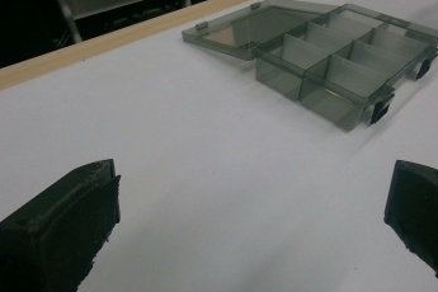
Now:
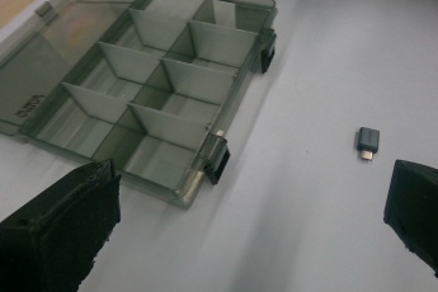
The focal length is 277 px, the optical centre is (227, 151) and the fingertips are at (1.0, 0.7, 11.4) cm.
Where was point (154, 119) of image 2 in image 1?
[341, 71]
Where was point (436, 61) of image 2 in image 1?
out of view
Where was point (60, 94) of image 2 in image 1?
[278, 41]
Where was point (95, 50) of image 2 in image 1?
[305, 26]
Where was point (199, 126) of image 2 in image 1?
[381, 78]
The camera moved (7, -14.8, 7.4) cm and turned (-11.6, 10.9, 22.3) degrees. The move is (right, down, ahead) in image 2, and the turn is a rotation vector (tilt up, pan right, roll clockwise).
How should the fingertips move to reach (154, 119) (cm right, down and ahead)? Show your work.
Match in image 1: (341, 71)
Lens distortion: small
Corrected for the turn = (341, 71) rotated by (11.6, -10.9, -22.3) degrees = (241, -18)
Disparity in y = -18 - 119 = -137 px
Pixels from centre = -18 - 151 = -169 px
Depth = (focal length * move down - pixels from centre * move ahead) / disparity = (277 * (-14.8) - (-169) * 7.4) / (-137) = (-4099.6 - (-1250.6)) / (-137) = -2849 / (-137) = 20.8 cm
Right of the camera = (x - centre x) * depth / focal length = (154 - 227) * 20.8 / 277 = -5.5 cm
Down from the camera = (y - centre y) * depth / focal length = (119 - 151) * 20.8 / 277 = -2.4 cm
Offset = (right, down, depth) - fingertips = (-5.5, -2.4, 20.8) - (1.0, 0.7, 11.4) = (-6.5, -3.1, 9.4) cm
Is that point where the fingertips would close? no
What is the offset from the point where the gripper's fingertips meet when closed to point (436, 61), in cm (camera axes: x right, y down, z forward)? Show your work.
Match in image 1: out of view, so can't triangulate
Depth by eye ≈ 25.5 cm
Right of the camera ≈ 19.5 cm
Down from the camera ≈ -8.4 cm
Offset = (right, down, depth) - fingertips = (19.5, -8.4, 25.5) - (1.0, 0.7, 11.4) = (18.5, -9.1, 14.1) cm
Is that point where the fingertips would close? no
